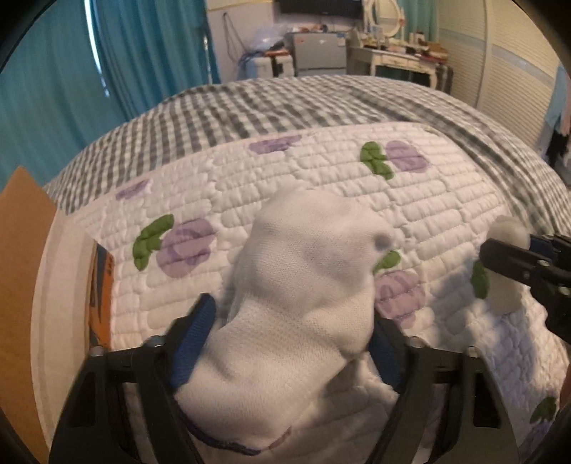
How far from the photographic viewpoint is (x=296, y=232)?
86mm

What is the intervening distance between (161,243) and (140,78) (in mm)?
2000

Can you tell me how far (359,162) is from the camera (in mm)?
159

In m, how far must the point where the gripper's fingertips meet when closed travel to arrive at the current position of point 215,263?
0.046

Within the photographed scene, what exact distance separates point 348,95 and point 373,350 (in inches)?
14.04

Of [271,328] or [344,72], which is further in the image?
[344,72]

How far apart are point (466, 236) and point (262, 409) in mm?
180

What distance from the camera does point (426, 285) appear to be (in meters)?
0.120

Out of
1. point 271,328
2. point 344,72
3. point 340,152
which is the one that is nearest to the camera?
point 271,328

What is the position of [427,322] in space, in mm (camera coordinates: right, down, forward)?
(89, 51, 108)

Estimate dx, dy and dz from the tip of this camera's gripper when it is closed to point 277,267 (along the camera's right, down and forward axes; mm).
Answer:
(-2, -24, -48)

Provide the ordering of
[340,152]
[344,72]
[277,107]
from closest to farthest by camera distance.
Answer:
[340,152]
[277,107]
[344,72]

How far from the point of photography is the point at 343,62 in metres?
1.184

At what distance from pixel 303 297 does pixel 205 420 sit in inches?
2.56

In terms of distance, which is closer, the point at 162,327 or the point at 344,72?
the point at 162,327

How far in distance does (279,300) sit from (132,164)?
253 millimetres

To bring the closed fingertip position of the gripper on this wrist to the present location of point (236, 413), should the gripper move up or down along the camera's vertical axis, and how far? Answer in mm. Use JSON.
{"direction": "down", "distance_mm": 29}

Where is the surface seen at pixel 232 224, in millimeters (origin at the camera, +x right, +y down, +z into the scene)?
(-33, -10, 143)

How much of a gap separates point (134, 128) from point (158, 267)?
0.287 metres

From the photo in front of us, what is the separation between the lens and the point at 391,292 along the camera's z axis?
12.0cm

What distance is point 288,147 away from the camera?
0.169m

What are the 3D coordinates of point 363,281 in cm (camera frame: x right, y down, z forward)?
(3.2, 1.7, 8.4)

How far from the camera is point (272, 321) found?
3.08 inches

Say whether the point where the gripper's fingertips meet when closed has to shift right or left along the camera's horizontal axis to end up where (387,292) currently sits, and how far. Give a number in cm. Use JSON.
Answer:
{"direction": "right", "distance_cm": 6.3}

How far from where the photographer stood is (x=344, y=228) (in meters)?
0.084

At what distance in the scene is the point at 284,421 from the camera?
66mm

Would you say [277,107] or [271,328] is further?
[277,107]
